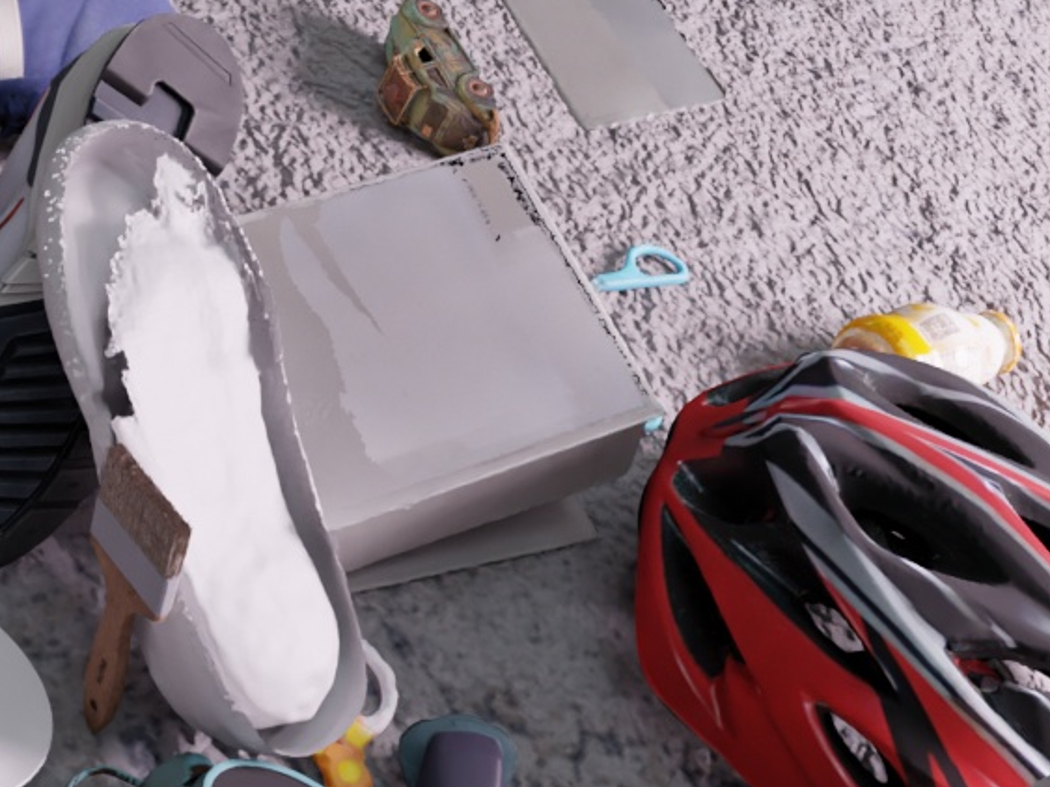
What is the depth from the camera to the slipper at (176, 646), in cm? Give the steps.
Edges: (95, 122), (300, 756)
Physical size parallel to the image plane: about 25.3 cm
Size in pixels = sqrt((300 - 95)^2 + (756 - 122)^2) = 666 px
Focal length: about 1710 px
Distance from the camera = focal length * physical size / size in pixels = 1710 * 25.3 / 666 = 65.0 cm
